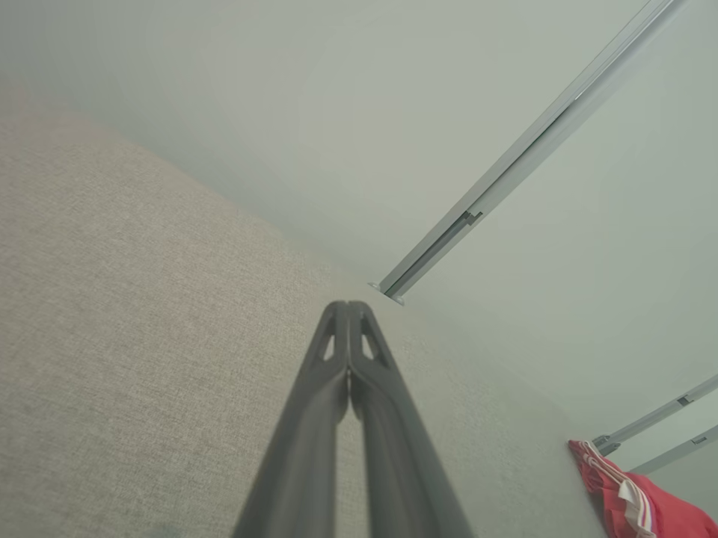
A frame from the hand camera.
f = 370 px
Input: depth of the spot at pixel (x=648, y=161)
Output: I'd estimate 0.719 meters.
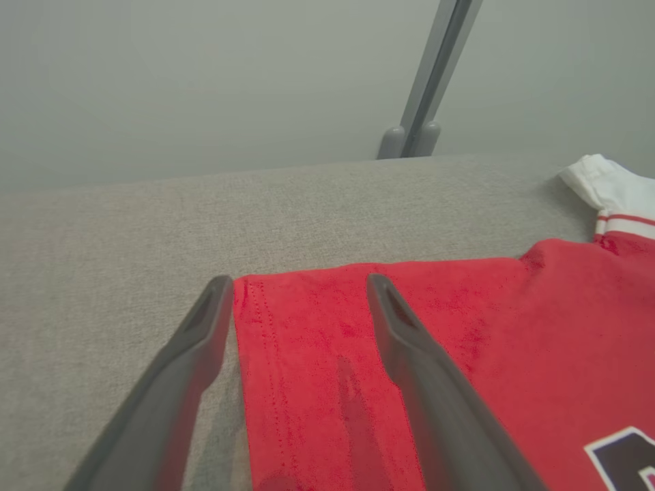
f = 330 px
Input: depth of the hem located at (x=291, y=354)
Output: I'd estimate 0.155 meters.
